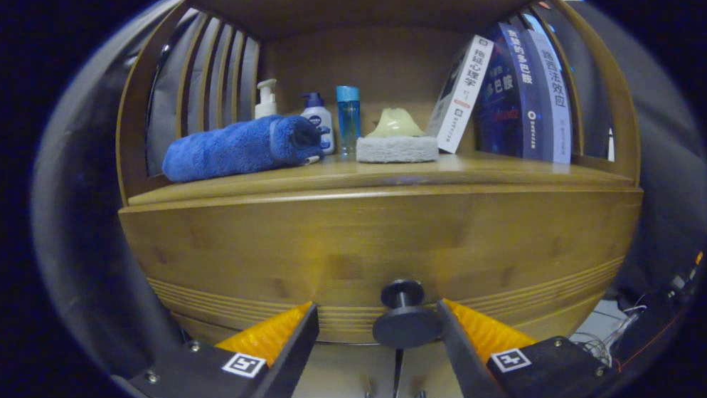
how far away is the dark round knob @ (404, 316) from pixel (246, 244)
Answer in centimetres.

10.3 cm

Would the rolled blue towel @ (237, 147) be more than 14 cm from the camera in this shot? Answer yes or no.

yes

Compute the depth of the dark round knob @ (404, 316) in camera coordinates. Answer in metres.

0.100 m

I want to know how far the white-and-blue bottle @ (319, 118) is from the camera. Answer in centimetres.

39.5 cm

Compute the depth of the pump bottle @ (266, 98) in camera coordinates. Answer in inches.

15.2 in

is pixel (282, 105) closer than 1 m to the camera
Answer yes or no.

yes

